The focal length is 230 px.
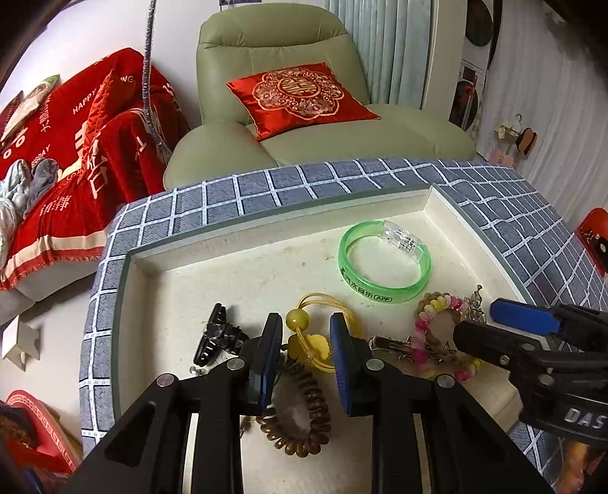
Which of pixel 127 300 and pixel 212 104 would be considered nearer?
pixel 127 300

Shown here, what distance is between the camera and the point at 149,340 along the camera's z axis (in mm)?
135

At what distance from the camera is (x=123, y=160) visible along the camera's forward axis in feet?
1.463

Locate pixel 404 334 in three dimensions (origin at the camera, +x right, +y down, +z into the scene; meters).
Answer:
(0.065, 0.050, 0.142)

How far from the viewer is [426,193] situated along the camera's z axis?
209mm

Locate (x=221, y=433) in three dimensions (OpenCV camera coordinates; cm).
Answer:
(-2.3, 4.7, 4.8)

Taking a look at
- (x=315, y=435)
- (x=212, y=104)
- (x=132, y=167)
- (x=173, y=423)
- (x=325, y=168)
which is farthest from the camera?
(x=212, y=104)

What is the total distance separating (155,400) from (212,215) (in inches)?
7.97

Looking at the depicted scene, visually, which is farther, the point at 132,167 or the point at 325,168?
the point at 132,167

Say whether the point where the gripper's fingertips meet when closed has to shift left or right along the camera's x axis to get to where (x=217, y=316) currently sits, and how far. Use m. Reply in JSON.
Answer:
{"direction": "left", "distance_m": 0.056}

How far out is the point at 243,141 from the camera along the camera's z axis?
1.752 ft

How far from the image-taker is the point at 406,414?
5.3 centimetres

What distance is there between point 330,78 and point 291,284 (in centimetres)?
87.9

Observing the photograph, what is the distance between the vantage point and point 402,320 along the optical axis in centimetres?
14.9

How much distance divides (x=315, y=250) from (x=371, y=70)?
1.215 meters

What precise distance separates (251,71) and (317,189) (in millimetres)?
840

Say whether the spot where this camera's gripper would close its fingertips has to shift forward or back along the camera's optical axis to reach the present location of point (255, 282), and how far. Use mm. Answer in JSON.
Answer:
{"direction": "forward", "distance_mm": 39}

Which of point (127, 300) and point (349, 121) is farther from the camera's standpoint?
point (349, 121)

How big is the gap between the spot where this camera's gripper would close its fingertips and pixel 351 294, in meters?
0.047

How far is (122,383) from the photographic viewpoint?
0.308 ft

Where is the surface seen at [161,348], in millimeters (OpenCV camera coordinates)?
(-102, 62, 134)

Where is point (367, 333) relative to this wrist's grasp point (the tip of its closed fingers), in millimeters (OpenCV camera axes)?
(39, 13, 14)

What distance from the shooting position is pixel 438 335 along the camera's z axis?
13.9 centimetres

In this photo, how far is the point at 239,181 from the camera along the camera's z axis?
0.853 feet

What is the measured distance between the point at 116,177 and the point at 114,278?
51.7 centimetres

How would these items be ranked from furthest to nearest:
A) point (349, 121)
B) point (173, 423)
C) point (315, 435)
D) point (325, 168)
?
point (349, 121) > point (325, 168) > point (315, 435) > point (173, 423)

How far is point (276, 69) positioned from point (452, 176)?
33.69 inches
